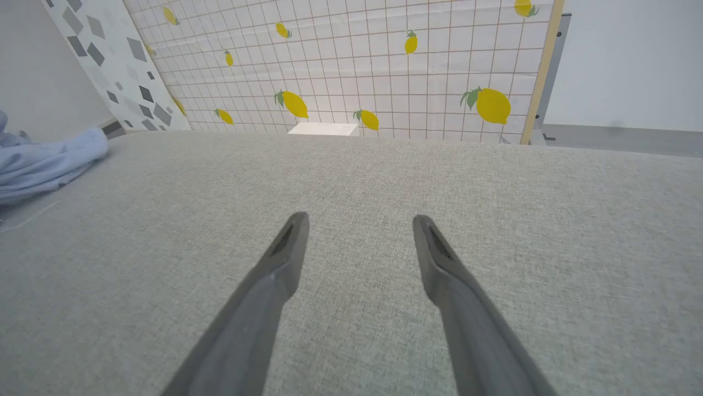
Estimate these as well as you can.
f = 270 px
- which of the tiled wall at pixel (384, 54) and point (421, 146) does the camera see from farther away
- The tiled wall at pixel (384, 54) lies farther out.
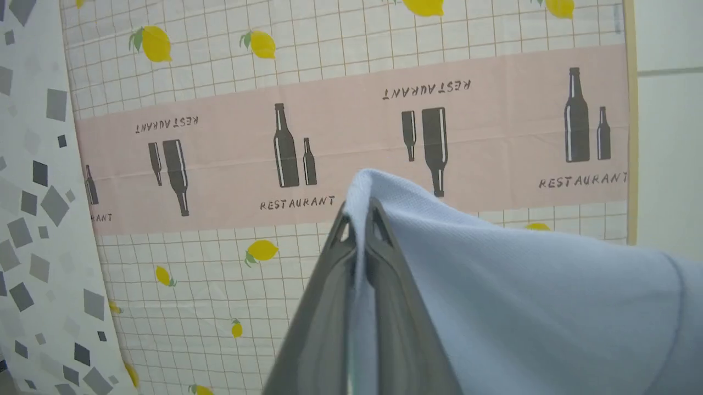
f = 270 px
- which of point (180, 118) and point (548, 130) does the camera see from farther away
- Point (180, 118) lies farther out.
